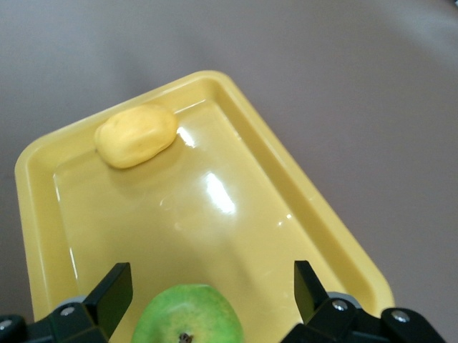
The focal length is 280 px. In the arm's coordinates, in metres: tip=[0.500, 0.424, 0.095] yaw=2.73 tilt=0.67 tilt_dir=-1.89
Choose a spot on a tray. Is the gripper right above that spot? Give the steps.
Tray: pixel (220, 212)
Where the gripper would land: (226, 296)
Offset right in the picture ≈ -0.007 m
Offset up in the picture ≈ 0.080 m
Picture right, in the arm's axes = (cos(yaw), sin(yaw)) = (cos(2.73), sin(2.73)) = (-0.916, 0.400)
Picture up, in the arm's axes = (-sin(yaw), cos(yaw)) = (-0.400, -0.916)
Move = offset right × picture right + offset up × picture up = -0.007 × (-0.916, 0.400) + 0.080 × (-0.400, -0.916) = (-0.026, -0.076) m
New position = tip + move = (0.500, 0.424) + (-0.026, -0.076) = (0.474, 0.348) m
Distance to move = √((-0.026)² + (-0.076)²) = 0.080 m
Lined up (within 0.02 m)? 0.080 ≥ 0.02, so no
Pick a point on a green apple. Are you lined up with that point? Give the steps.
Green apple: pixel (187, 314)
Where the gripper would land: (226, 296)
Offset right in the picture ≈ -0.021 m
Offset up in the picture ≈ -0.019 m
Picture right, in the arm's axes = (cos(yaw), sin(yaw)) = (cos(2.73), sin(2.73)) = (-0.916, 0.400)
Picture up, in the arm's axes = (-sin(yaw), cos(yaw)) = (-0.400, -0.916)
Move = offset right × picture right + offset up × picture up = -0.021 × (-0.916, 0.400) + (-0.019) × (-0.400, -0.916) = (0.027, 0.009) m
New position = tip + move = (0.500, 0.424) + (0.027, 0.009) = (0.527, 0.433) m
Distance to move = √(0.027² + 0.009²) = 0.028 m
Lined up (within 0.02 m)? 0.028 ≥ 0.02, so no
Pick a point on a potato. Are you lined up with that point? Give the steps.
Potato: pixel (142, 130)
Where the gripper would land: (226, 296)
Offset right in the picture ≈ -0.083 m
Offset up in the picture ≈ 0.155 m
Picture right, in the arm's axes = (cos(yaw), sin(yaw)) = (cos(2.73), sin(2.73)) = (-0.916, 0.400)
Picture up, in the arm's axes = (-sin(yaw), cos(yaw)) = (-0.400, -0.916)
Move = offset right × picture right + offset up × picture up = -0.083 × (-0.916, 0.400) + 0.155 × (-0.400, -0.916) = (0.014, -0.175) m
New position = tip + move = (0.500, 0.424) + (0.014, -0.175) = (0.514, 0.249) m
Distance to move = √(0.014² + (-0.175)²) = 0.176 m
Lined up (within 0.02 m)? 0.176 ≥ 0.02, so no
